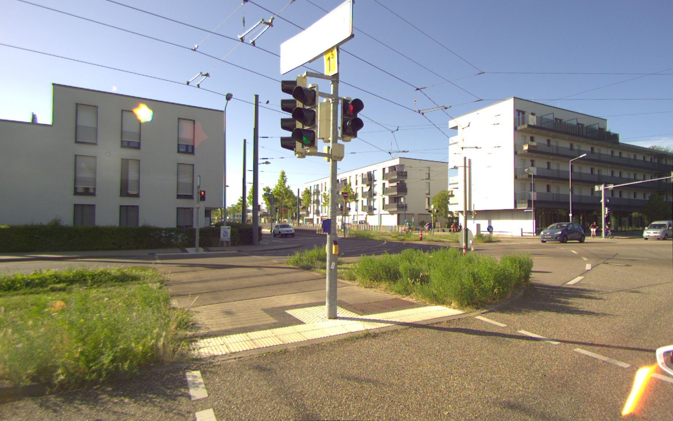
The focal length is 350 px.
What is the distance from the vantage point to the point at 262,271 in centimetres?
991

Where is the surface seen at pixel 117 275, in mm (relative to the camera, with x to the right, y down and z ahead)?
(-5151, 1390, 8029)

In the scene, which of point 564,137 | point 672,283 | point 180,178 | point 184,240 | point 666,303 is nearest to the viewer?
point 666,303

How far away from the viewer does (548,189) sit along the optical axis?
4557cm

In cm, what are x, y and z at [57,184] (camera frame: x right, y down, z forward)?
(-1617, -160, 1981)

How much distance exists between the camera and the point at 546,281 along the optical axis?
297 inches

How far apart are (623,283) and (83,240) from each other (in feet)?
69.9

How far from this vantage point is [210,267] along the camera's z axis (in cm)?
1073

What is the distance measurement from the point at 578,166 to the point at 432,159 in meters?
25.3

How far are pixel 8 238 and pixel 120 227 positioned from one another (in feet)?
14.4

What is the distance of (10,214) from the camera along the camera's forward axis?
1879 centimetres

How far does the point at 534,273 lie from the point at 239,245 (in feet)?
50.8

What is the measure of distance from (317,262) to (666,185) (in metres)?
71.4

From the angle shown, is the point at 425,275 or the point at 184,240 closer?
the point at 425,275

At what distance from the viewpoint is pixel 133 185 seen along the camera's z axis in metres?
21.9

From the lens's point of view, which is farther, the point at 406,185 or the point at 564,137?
the point at 406,185

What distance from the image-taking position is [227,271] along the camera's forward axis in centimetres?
962

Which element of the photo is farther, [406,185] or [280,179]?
[406,185]

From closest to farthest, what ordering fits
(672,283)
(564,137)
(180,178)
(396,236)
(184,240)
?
(672,283) → (184,240) → (180,178) → (396,236) → (564,137)

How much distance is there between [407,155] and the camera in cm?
6601

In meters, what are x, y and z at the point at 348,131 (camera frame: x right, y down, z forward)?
(0.14, -1.17, 5.16)

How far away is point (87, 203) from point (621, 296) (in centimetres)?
2490

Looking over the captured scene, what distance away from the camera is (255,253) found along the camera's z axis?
15.2 meters
